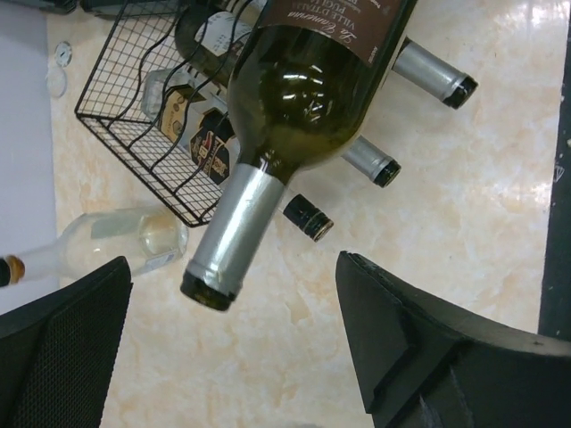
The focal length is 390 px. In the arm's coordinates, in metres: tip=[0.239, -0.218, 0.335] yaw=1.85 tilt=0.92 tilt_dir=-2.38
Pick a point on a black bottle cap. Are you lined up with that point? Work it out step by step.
Black bottle cap: at (456, 100)
Going straight down, the gripper lands at: (389, 210)
Gap right in the image ~ 0.061 m
Gap up in the image ~ 0.103 m
Image right, in the arm's axes = (cos(yaw), sin(yaw)) = (cos(1.85), sin(1.85)) = (-0.276, 0.961)
Image up, in the arm's axes = (-sin(yaw), cos(yaw)) = (-0.961, -0.276)
Move = gap right * image right + gap up * image up = 0.061 * (-0.276, 0.961) + 0.103 * (-0.961, -0.276) = (-0.116, 0.030) m
Goal = tip + move = (0.239, -0.218) + (-0.116, 0.030) = (0.123, -0.188) m
Length of the move = sqrt((-0.116)**2 + 0.030**2) = 0.120 m
Lined up (within 0.02 m)? 0.120 >= 0.02, so no
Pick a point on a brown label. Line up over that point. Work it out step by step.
Brown label: at (353, 21)
Going straight down, the gripper lands at: (389, 210)
Gap right in the image ~ 0.028 m, after correcting for the viewing angle (in raw pixels, the point is left of the landing spot)
Gap up in the image ~ 0.102 m
Image right, in the arm's axes = (cos(yaw), sin(yaw)) = (cos(1.85), sin(1.85)) = (-0.276, 0.961)
Image up, in the arm's axes = (-sin(yaw), cos(yaw)) = (-0.961, -0.276)
Move = gap right * image right + gap up * image up = 0.028 * (-0.276, 0.961) + 0.102 * (-0.961, -0.276) = (-0.106, -0.001) m
Goal = tip + move = (0.239, -0.218) + (-0.106, -0.001) = (0.133, -0.219) m
Length of the move = sqrt((-0.106)**2 + (-0.001)**2) = 0.106 m
Lined up before moving (within 0.02 m)? 0.106 >= 0.02, so no
